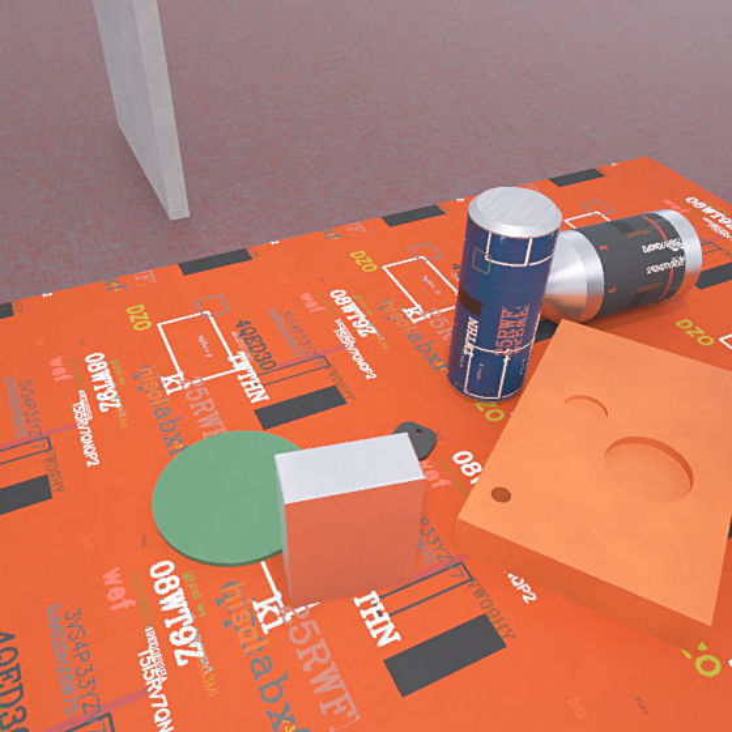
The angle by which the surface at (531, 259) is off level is 90 degrees.
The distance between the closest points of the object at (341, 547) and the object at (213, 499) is 0.5 centimetres.
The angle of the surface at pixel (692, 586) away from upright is 90 degrees.
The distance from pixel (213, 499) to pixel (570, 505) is 19.7 centimetres.
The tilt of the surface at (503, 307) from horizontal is 90 degrees.
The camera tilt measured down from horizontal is 42 degrees.
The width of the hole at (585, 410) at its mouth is 2.6 centimetres.
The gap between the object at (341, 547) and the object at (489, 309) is 12.0 centimetres.
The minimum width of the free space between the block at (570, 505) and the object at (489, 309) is 0.6 centimetres.
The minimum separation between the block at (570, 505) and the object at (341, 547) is 2.7 centimetres.
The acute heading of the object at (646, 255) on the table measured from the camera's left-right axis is 22 degrees.
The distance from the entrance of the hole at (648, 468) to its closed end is 0.6 centimetres.
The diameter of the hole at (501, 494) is 1.1 centimetres.
